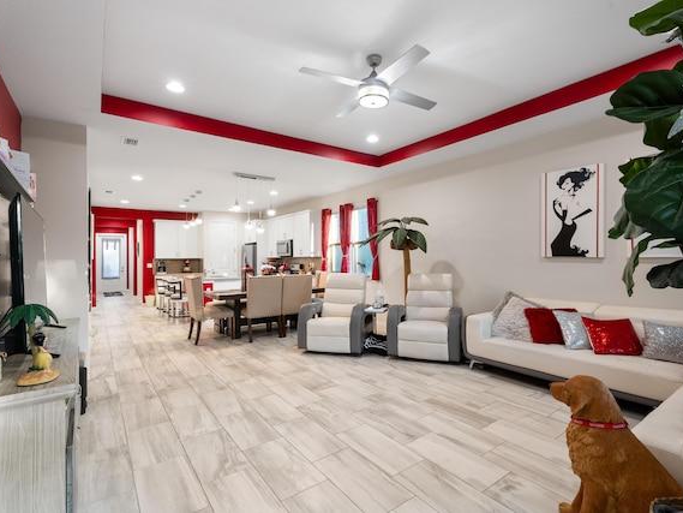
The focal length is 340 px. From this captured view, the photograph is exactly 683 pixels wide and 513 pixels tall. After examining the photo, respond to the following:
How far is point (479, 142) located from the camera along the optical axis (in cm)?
403

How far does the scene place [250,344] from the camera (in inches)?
193

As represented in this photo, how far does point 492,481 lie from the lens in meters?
1.82

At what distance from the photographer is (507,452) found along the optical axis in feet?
6.81

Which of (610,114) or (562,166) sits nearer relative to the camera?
(610,114)

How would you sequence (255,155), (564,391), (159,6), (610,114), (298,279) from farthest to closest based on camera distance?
1. (298,279)
2. (255,155)
3. (159,6)
4. (564,391)
5. (610,114)

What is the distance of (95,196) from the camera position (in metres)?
7.56

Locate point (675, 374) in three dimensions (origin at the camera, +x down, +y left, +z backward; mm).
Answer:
(814, -2310, -2310)

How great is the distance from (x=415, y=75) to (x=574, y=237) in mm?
2325

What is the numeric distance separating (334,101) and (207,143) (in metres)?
1.66

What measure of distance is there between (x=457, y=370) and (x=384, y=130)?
2.85 metres

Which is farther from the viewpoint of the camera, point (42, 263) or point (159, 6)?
point (42, 263)

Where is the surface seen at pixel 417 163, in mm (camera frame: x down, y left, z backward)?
(-1347, -1108, -4971)

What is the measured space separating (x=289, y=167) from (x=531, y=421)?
4246 mm

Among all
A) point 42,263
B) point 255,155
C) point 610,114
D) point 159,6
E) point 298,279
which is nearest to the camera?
point 610,114

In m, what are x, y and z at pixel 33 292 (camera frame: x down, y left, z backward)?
(0.31, 2.66, -3.03)

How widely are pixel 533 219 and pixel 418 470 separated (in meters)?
3.10

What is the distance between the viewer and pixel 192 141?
3930 mm

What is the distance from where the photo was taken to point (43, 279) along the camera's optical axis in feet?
9.87

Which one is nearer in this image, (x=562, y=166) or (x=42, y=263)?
(x=42, y=263)

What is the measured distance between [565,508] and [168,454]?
2.16m

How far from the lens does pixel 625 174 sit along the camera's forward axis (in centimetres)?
133

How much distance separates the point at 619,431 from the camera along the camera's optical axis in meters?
1.31
